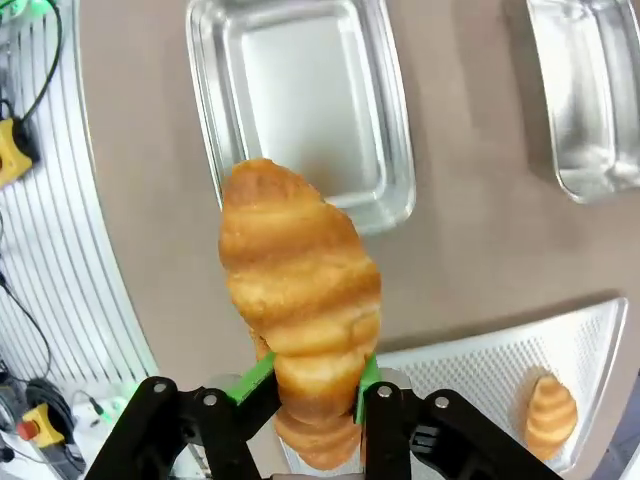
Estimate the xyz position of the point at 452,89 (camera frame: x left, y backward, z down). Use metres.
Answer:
(-0.104, -0.254, -0.124)

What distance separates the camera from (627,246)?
0.948ft

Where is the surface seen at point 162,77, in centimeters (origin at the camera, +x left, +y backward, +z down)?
(13.0, -25.4, -13.9)

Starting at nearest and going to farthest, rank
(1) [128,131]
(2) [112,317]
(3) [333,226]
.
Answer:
(3) [333,226]
(1) [128,131]
(2) [112,317]

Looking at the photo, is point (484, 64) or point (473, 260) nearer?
point (484, 64)

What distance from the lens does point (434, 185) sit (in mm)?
278

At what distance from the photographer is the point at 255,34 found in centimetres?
23.9

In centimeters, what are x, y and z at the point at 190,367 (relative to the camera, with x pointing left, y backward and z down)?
(13.2, -33.5, 12.2)

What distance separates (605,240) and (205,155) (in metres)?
0.389

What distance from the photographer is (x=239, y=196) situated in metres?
0.109

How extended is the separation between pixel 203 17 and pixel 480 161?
0.238 m

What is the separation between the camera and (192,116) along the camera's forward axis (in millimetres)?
264

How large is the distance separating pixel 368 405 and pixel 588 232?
32.1 cm

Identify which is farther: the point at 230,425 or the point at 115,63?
the point at 115,63

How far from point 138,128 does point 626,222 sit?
480mm

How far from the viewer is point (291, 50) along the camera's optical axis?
0.801ft

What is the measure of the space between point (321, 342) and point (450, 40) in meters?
0.256

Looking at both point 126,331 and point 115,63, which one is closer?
point 115,63

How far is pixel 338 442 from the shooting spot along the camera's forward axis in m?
0.131

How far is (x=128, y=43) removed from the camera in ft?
0.799

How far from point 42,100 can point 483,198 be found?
577 mm

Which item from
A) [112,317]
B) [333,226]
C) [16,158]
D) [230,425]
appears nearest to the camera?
[230,425]

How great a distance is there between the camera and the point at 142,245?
29.8cm
